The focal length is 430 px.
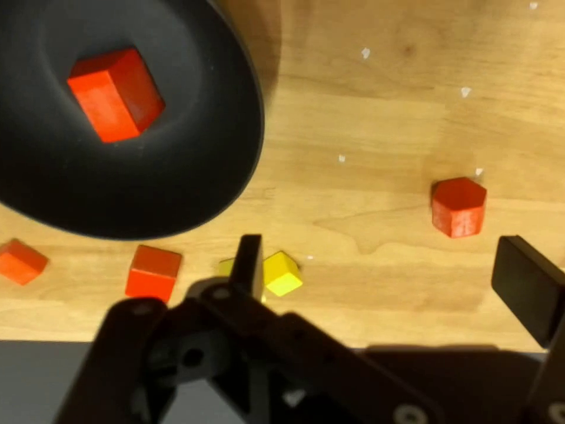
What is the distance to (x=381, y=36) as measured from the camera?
0.25 metres

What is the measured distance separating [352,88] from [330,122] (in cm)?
2.8

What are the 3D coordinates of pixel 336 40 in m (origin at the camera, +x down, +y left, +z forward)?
(-0.102, -0.032, 0.256)

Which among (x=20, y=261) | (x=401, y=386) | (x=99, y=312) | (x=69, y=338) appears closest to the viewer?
(x=401, y=386)

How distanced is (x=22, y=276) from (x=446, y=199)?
348 millimetres

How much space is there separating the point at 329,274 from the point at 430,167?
0.14 m

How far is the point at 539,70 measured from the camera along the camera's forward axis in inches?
10.46

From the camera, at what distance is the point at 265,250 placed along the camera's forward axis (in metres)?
0.38

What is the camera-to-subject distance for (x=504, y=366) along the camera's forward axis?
0.09 meters

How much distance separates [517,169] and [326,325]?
0.24 metres

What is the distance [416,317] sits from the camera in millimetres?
443

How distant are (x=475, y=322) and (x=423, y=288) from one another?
9.0cm

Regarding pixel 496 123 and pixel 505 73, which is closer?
pixel 505 73

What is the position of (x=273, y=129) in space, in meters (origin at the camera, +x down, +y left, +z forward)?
(-0.057, 0.006, 0.297)

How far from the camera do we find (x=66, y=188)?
0.923ft

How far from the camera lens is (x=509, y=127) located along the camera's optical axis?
0.29 metres

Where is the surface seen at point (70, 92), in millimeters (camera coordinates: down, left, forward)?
(-74, 131, 276)

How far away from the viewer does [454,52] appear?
0.26 metres

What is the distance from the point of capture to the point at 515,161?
0.31 meters

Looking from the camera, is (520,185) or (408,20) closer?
(408,20)

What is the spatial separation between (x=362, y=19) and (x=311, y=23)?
29 mm

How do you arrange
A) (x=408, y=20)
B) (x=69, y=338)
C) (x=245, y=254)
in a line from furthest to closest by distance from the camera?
(x=69, y=338), (x=408, y=20), (x=245, y=254)

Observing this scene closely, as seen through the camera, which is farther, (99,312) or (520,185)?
(99,312)
